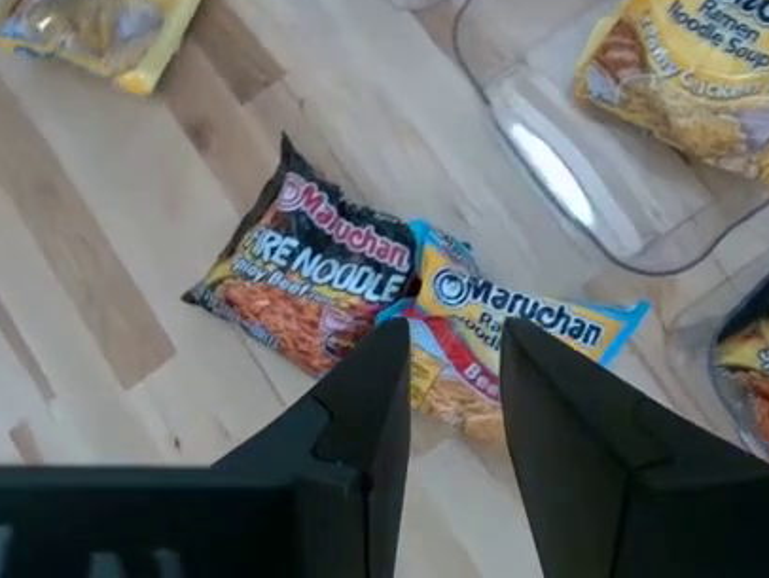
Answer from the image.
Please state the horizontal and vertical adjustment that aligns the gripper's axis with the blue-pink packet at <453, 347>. 1.7 cm right, 11.6 cm down
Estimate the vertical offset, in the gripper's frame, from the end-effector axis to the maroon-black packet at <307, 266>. 8.1 cm down
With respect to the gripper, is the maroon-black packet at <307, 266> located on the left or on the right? left
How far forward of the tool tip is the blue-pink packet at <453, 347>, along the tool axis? 20.0 cm
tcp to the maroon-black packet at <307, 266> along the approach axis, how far 23.2 cm
